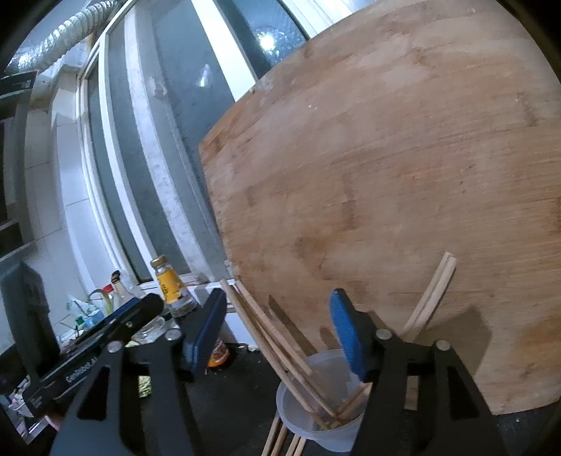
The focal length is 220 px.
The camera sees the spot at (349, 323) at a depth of 9 centimeters.
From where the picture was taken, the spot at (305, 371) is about 18 centimeters away.
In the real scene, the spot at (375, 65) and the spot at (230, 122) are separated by 18 centimeters, point to point.
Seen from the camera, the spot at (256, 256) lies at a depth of 26 centimeters.
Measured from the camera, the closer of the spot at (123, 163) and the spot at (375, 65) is the spot at (375, 65).
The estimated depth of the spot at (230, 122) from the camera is 23 centimeters.
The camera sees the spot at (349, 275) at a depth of 17 centimeters.
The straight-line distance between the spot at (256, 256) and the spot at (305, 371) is 15 centimeters.
